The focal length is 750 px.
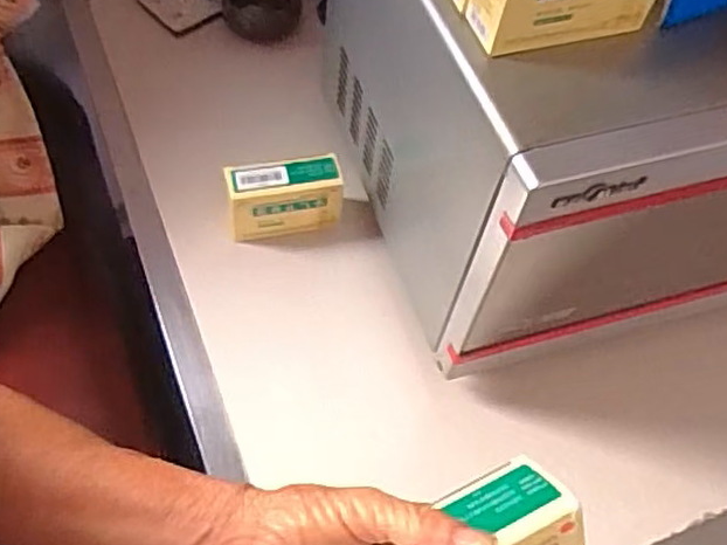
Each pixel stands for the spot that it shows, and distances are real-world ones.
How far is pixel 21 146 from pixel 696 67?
0.601m

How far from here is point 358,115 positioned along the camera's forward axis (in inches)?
27.06

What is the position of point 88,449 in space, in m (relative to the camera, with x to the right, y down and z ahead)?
(-0.130, 0.083, 0.346)

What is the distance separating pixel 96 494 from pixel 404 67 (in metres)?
0.771

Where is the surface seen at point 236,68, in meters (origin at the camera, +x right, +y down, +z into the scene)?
(-0.150, -0.239, 0.859)

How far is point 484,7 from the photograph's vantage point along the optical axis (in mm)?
460

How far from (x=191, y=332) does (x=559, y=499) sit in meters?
0.418

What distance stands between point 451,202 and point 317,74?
248mm

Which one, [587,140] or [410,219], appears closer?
[587,140]

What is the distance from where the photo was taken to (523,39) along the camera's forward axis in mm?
458

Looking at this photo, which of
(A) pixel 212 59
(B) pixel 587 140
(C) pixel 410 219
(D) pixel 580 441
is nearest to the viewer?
(B) pixel 587 140

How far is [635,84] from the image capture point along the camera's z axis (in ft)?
1.529

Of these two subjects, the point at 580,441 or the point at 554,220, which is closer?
the point at 554,220

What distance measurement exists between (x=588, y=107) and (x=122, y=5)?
2.133ft

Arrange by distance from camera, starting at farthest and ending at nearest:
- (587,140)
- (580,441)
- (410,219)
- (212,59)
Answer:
1. (212,59)
2. (410,219)
3. (580,441)
4. (587,140)

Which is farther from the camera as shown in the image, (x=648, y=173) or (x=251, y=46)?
(x=251, y=46)

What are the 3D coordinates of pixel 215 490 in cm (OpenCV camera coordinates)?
(-6.7, 9.7, 33.4)

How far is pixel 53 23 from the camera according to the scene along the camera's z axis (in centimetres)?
92.2

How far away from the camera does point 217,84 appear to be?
2.788 feet

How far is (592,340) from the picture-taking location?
67.9 centimetres

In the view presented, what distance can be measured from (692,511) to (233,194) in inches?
18.24

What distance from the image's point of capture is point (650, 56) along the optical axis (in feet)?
1.588

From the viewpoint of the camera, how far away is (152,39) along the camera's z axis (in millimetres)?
874
